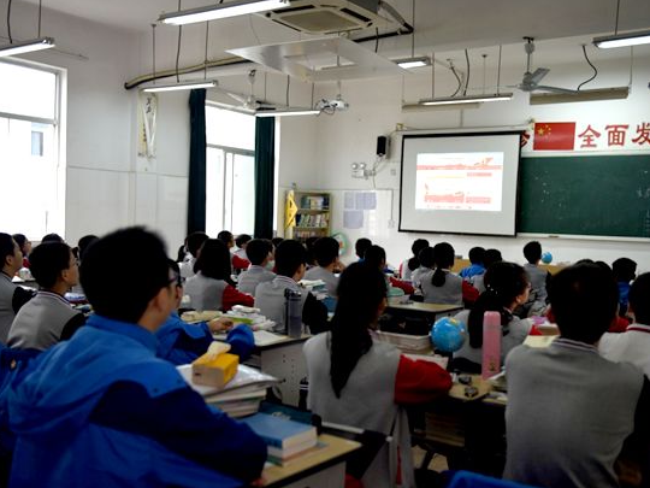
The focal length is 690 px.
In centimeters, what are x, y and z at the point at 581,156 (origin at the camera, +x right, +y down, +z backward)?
(358, -123, -952)

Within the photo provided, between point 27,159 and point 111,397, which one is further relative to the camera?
point 27,159

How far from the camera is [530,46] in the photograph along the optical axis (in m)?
6.70

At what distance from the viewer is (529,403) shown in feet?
6.56

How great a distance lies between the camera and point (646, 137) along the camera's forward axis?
9093mm

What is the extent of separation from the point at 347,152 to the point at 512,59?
128 inches

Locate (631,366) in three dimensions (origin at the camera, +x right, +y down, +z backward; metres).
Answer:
(0.87, 0.35, -1.93)

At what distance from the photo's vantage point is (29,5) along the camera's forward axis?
8.19 m

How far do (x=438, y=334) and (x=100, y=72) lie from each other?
7356 millimetres

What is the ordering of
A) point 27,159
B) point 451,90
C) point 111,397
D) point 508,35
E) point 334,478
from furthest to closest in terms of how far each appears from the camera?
point 451,90, point 27,159, point 508,35, point 334,478, point 111,397

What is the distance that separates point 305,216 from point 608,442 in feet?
32.7

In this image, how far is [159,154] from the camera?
9.72 metres

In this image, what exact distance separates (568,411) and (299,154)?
1022 centimetres

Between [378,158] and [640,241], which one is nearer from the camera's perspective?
[640,241]

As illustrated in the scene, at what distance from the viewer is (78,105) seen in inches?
345

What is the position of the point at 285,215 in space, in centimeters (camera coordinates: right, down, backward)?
(-66, -49, -1163)

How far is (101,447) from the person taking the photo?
4.45 feet

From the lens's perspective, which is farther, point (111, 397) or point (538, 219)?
point (538, 219)

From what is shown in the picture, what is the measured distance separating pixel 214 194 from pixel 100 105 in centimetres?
243

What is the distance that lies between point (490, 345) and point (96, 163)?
728cm

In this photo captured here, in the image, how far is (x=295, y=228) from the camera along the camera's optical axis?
11596 mm

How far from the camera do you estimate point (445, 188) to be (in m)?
10.7

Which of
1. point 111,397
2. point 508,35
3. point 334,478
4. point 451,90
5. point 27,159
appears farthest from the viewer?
point 451,90
